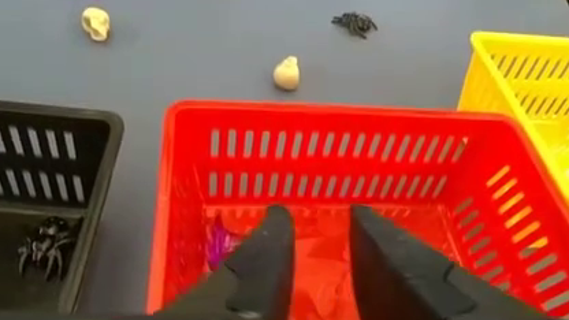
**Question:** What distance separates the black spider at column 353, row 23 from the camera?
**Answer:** roughly 0.327 metres

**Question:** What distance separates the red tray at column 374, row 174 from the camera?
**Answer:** roughly 0.210 metres

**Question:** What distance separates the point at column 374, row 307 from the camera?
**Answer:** roughly 0.081 metres

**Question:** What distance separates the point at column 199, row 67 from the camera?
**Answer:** roughly 0.273 metres

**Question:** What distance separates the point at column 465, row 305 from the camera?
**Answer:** roughly 0.061 metres

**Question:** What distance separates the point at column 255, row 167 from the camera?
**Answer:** roughly 0.197 metres

